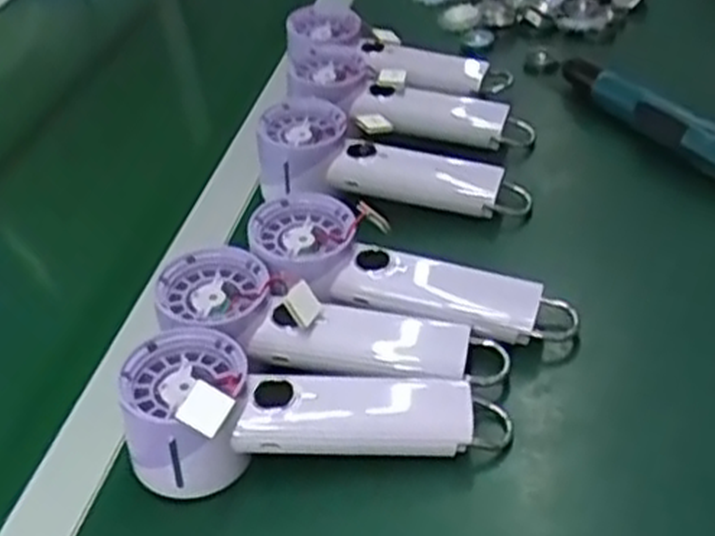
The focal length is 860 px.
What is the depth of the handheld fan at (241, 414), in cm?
44.1
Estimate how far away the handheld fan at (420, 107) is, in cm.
67.5
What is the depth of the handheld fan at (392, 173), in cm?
61.6
